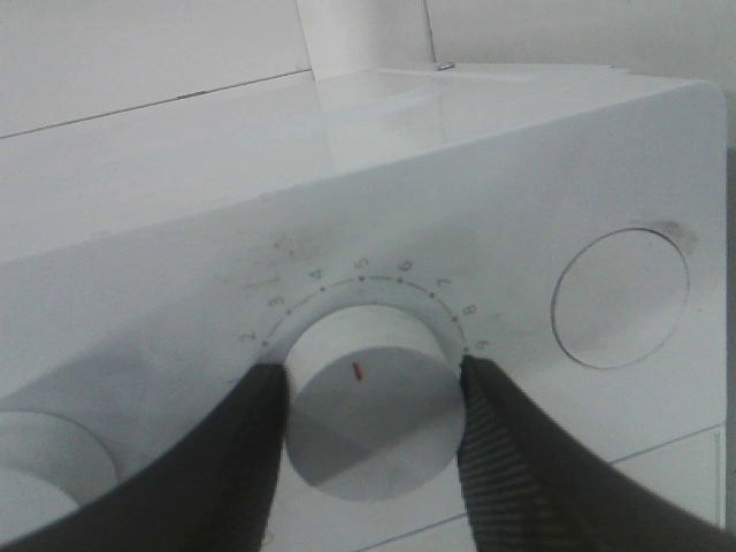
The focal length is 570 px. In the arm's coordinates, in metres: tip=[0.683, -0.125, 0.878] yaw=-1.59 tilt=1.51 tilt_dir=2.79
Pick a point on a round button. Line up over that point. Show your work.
Round button: pixel (621, 297)
Spot straight below the gripper: (369, 402)
Gap right in the picture: about -0.009 m (as if seen from straight overhead; perspective puts the point's pixel right of the landing spot)
Gap up in the picture: about -0.010 m (as if seen from straight overhead; perspective puts the point's pixel above the landing spot)
Picture right, in the arm's axes = (cos(yaw), sin(yaw)) = (cos(-1.59), sin(-1.59)) = (-0.019, -1.000)
Picture up, in the arm's axes = (-sin(yaw), cos(yaw)) = (1.000, -0.019)
Move = gap right * picture right + gap up * picture up = -0.009 * (-0.019, -1.000) + (-0.010) * (1.000, -0.019) = (-0.010, 0.009) m
Goal = tip + move = (0.683, -0.125) + (-0.010, 0.009) = (0.673, -0.116) m
Distance to move = sqrt((-0.010)^2 + 0.009^2) = 0.013 m
Lined up before moving (within 0.02 m)? 0.013 < 0.02, so yes
